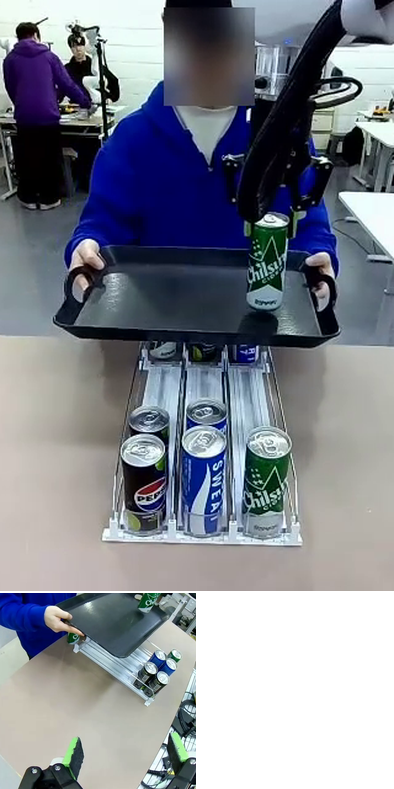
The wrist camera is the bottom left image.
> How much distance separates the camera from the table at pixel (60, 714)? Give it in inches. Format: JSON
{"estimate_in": 20.0}
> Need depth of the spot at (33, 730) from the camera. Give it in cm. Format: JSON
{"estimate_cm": 46.6}
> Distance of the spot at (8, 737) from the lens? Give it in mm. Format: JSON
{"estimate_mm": 436}
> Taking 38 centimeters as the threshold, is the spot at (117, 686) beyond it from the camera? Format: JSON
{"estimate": true}
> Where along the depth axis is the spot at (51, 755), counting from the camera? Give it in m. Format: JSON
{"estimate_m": 0.445}
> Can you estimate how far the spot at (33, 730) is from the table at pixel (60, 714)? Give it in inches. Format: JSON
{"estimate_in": 4.2}
